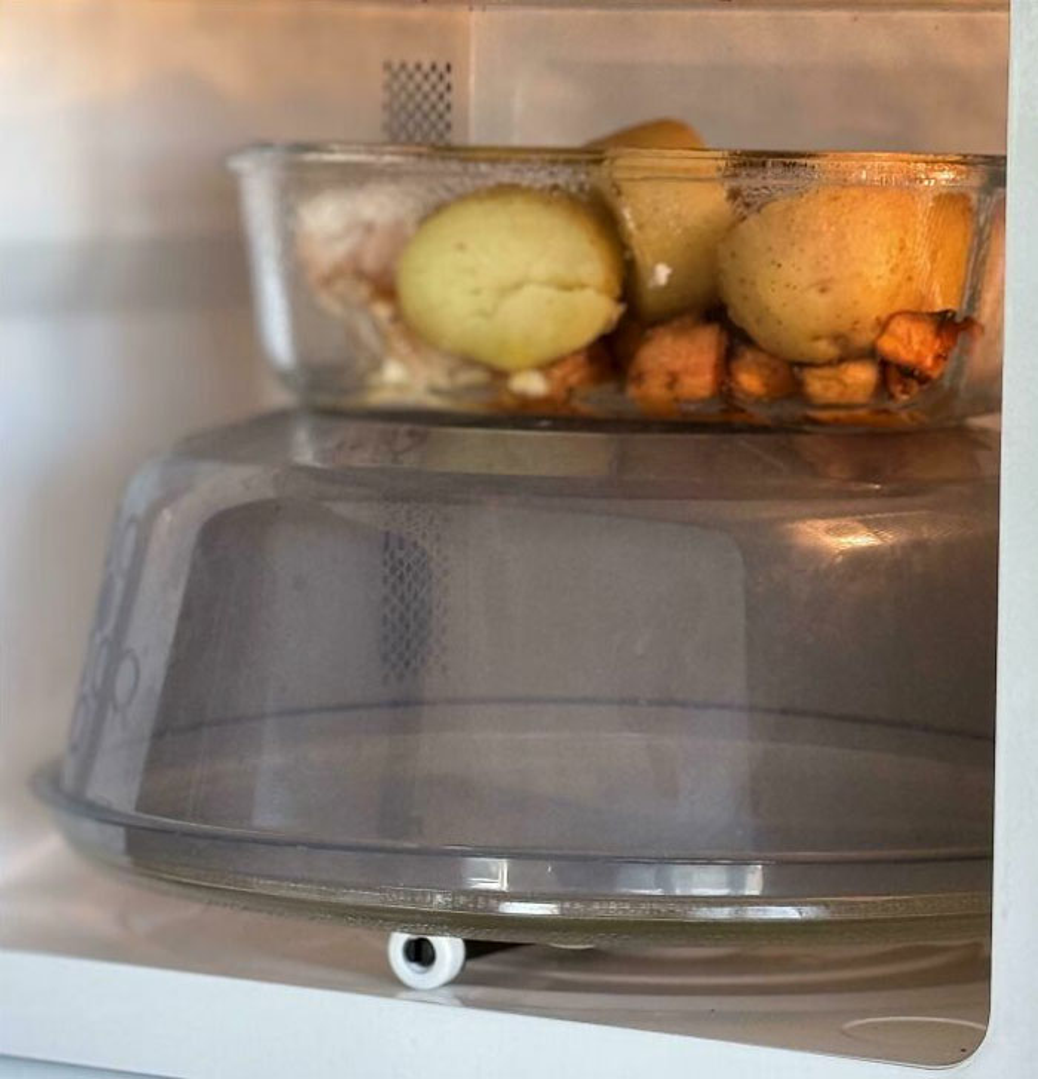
Range to the diced sweet potato at pixel (562,377)? No need to be exact. Write numbers in words. Answer: Eighty-seven centimetres.
Distance from the diced sweet potato at pixel (562,377) to the glass baking dish at pixel (629,281)? No need to be exact. Write numbers in words. Answer: Three centimetres.
Camera distance of the glass baking dish? No need to be exact. Write numbers in words. Answer: Eighty-five centimetres.
distance camera the peeled potato at pixel (843,267)
No need to be exact. Write numbers in words. Answer: Eighty-two centimetres.
Can you tell how far the point at (451,676) is from the camera? No need to be exact. Write numbers in words. Answer: Eighty-two centimetres.
distance camera the point at (125,132)
No need to be exact. Write numbers in words. Answer: Ninety-eight centimetres.
Find the depth of the point at (205,450). No need to be exact. Write numbers in words. Answer: Ninety centimetres.
Is the point at (159,870) more distant from the camera than 60 centimetres? Reply YES or NO. Answer: YES.
